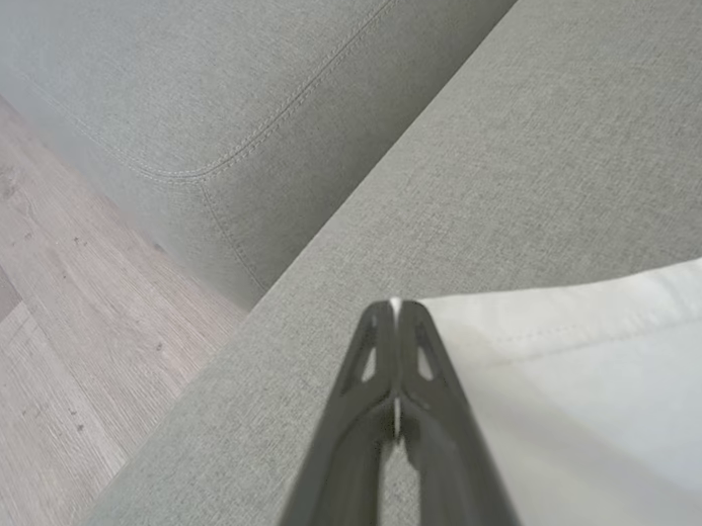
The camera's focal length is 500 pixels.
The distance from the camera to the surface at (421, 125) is 294 mm.
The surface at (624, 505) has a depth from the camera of 144 mm.
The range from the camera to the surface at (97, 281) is 898 mm.
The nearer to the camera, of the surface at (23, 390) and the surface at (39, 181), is the surface at (23, 390).
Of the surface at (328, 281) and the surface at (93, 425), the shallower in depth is the surface at (328, 281).
